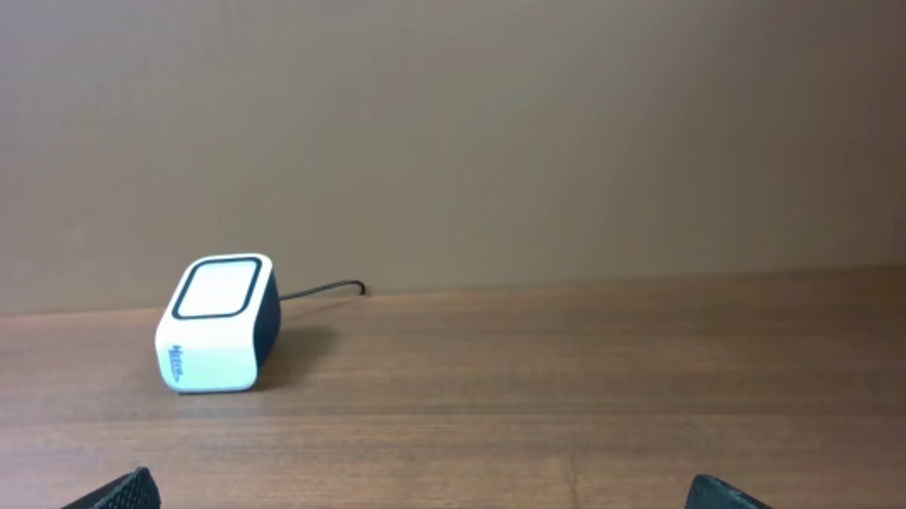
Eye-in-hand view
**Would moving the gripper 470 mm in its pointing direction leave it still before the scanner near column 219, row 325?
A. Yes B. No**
B.

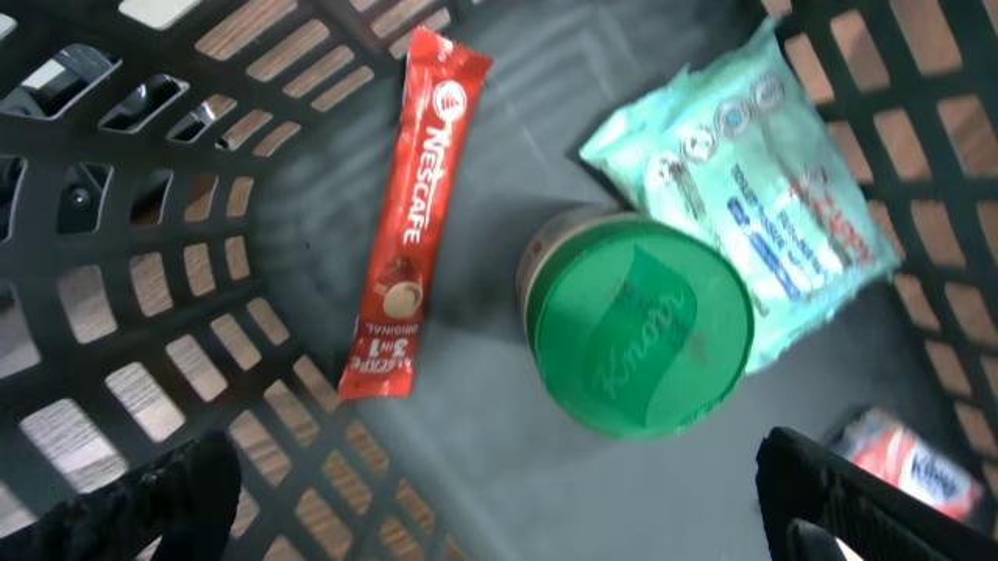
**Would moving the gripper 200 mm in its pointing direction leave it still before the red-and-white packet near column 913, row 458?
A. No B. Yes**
A.

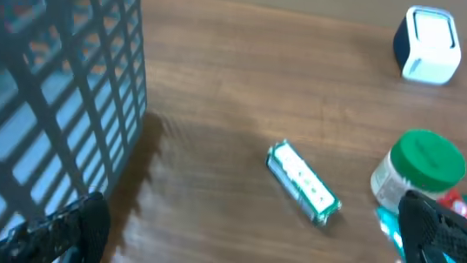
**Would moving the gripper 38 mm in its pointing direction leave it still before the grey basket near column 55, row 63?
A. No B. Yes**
B.

